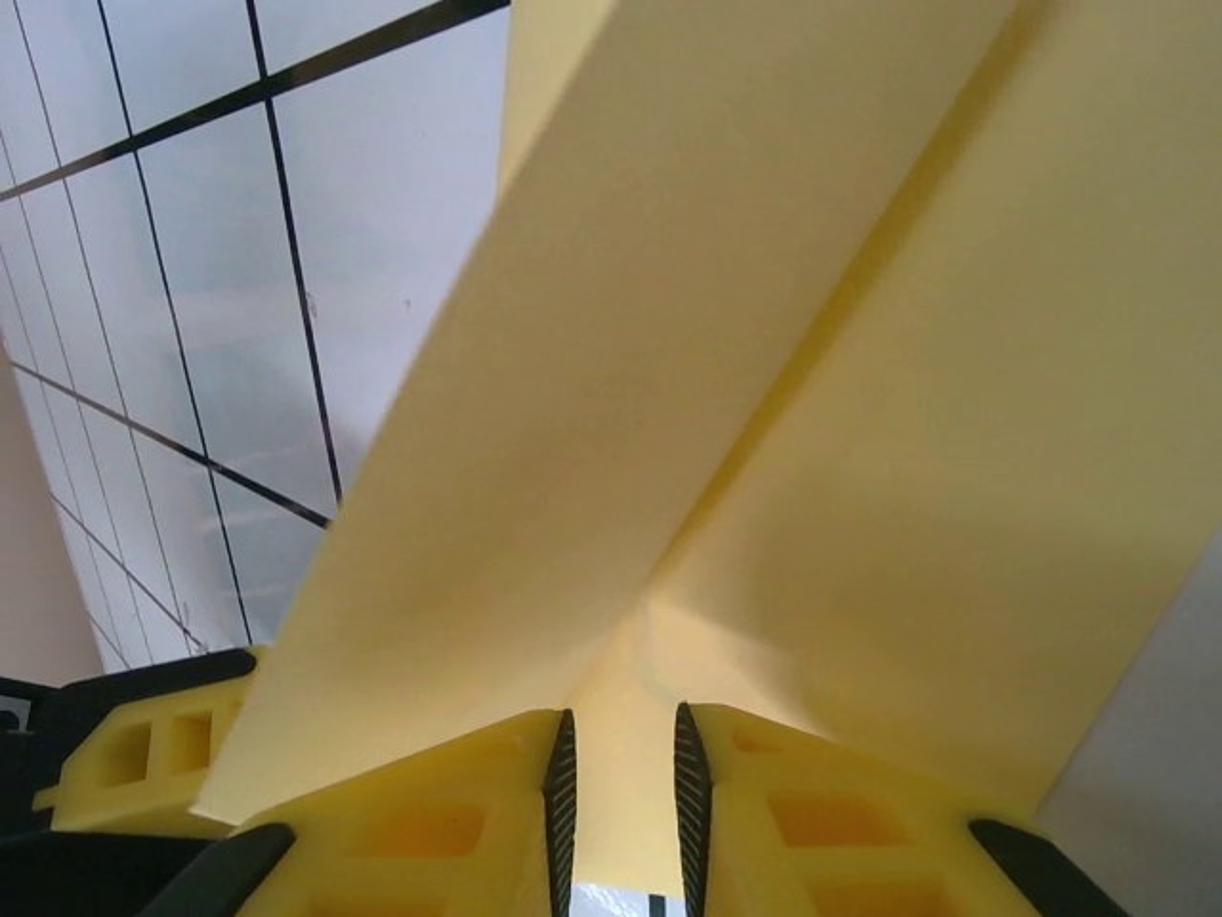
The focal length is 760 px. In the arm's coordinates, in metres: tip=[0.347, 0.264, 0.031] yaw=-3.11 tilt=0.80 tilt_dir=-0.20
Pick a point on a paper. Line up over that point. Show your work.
Paper: pixel (762, 383)
Spot straight below the gripper: (719, 684)
Gap right in the image ≈ 0.010 m
Gap up in the image ≈ 0.045 m
Image right, in the arm's axes = (cos(yaw), sin(yaw)) = (cos(-3.11), sin(-3.11)) = (-1.000, -0.032)
Image up, in the arm's axes = (-sin(yaw), cos(yaw)) = (0.032, -1.000)
Move = gap right × image right + gap up × image up = 0.010 × (-1.000, -0.032) + 0.045 × (0.032, -1.000) = (-0.009, -0.045) m
New position = tip + move = (0.347, 0.264) + (-0.009, -0.045) = (0.338, 0.219) m
Distance to move = √((-0.009)² + (-0.045)²) = 0.046 m
Already lined up (within 0.02 m)? 0.046 ≥ 0.02, so no
